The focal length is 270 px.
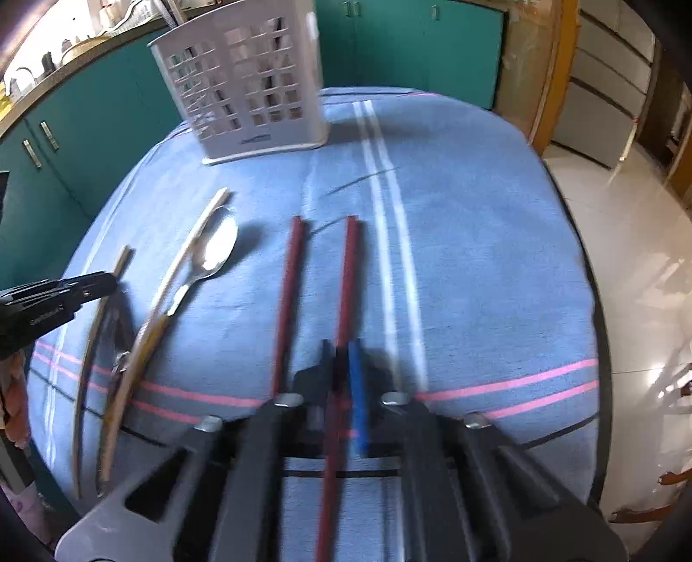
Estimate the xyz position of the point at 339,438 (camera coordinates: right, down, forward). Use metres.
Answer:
(-0.002, 0.074, 0.109)

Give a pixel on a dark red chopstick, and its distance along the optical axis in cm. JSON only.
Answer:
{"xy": [348, 277], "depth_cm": 15.3}

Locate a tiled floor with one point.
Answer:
(640,242)

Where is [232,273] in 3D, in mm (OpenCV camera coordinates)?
(-72, -5, 166)

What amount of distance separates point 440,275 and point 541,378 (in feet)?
0.284

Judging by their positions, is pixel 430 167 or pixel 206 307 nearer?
pixel 206 307

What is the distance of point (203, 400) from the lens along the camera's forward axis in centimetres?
12.3

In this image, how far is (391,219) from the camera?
0.174m

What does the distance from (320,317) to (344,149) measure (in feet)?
0.531

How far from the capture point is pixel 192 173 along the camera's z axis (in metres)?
0.240

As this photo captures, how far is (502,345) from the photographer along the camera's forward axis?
4.85 inches

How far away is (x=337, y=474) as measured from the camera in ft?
0.327

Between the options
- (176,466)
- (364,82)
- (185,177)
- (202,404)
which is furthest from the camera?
(364,82)

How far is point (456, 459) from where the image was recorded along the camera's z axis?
6.3cm

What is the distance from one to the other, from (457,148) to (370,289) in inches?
6.80

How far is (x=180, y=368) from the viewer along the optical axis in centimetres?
13.3

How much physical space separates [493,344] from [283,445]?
0.116 m

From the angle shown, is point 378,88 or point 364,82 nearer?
point 378,88

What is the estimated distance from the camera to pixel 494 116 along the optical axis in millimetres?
248
